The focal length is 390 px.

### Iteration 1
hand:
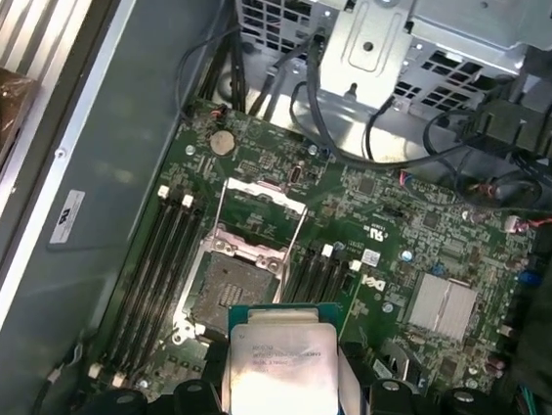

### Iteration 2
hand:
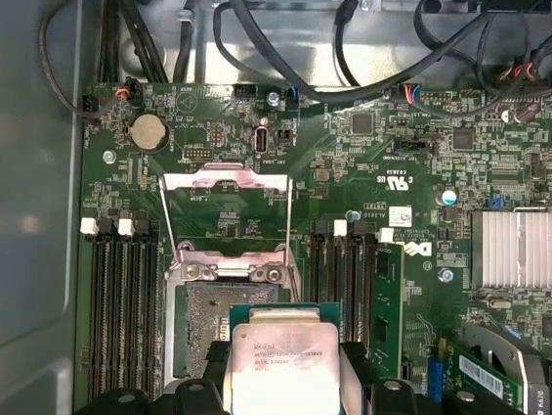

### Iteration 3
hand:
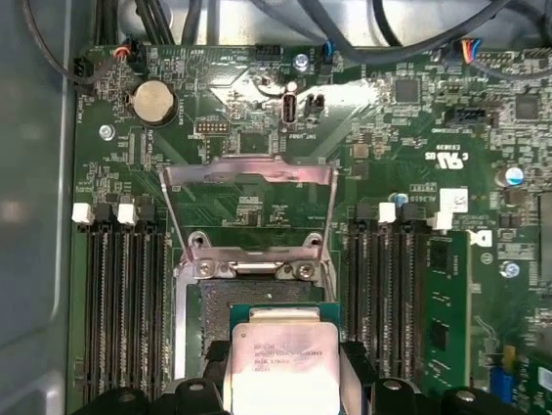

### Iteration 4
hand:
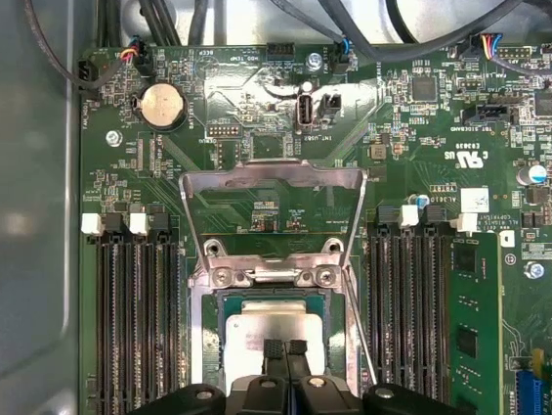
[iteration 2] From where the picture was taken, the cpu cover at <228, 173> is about 22.0 cm away.
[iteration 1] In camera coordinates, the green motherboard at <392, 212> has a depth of 31.5 cm.
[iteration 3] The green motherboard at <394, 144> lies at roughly 18.8 cm from the camera.
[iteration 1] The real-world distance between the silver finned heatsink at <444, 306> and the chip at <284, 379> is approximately 19.7 cm.
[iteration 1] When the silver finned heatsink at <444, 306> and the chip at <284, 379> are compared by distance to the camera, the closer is the chip.
